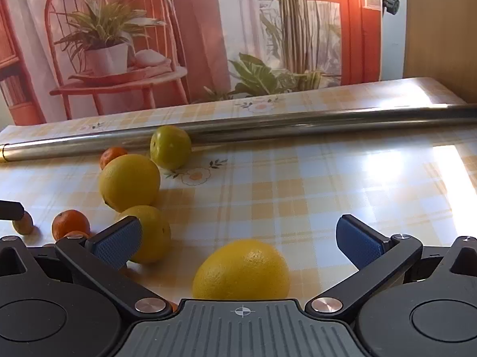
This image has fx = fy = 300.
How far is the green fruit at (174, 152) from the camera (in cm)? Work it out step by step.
True size ≈ 4.9 cm
Edges: (155, 131), (185, 164)
Size in pixels = √((185 − 155)² + (164 − 131)²) = 45 px
Distance from the camera = focal length × true size ÷ size in pixels = 300 × 4.9 ÷ 45 = 32.7 cm
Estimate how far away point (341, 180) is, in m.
0.275
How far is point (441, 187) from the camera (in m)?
0.240
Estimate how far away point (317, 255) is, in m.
0.211
